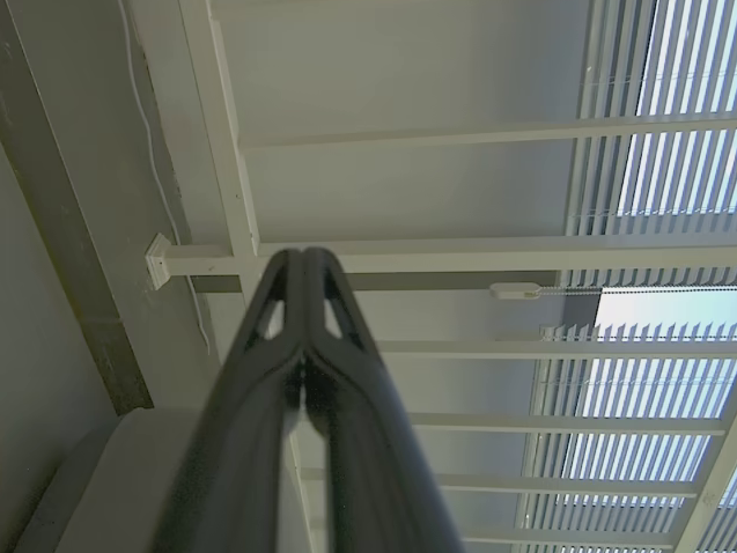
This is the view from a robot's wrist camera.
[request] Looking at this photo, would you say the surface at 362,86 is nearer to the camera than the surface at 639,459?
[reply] yes
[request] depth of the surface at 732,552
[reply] I'd say 1.67 meters.
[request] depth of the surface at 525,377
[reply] Estimated at 1.22 meters.
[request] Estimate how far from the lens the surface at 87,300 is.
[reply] It's about 0.79 meters away.
